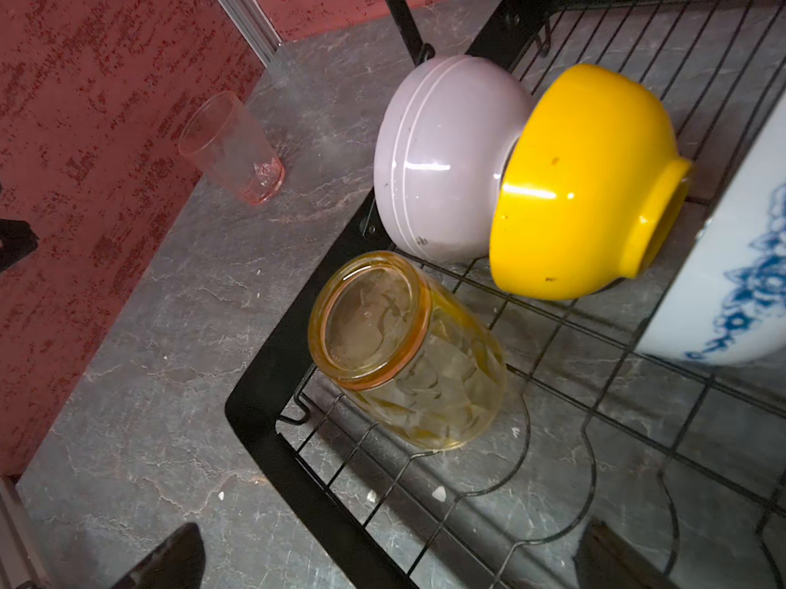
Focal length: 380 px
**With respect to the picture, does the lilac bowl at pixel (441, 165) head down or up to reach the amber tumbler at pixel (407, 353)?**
Down.

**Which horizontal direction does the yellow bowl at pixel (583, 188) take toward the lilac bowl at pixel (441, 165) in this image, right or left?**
Left.

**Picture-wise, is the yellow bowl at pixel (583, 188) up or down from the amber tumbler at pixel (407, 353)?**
Up.

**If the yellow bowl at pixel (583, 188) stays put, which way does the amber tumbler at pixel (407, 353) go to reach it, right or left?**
Right.

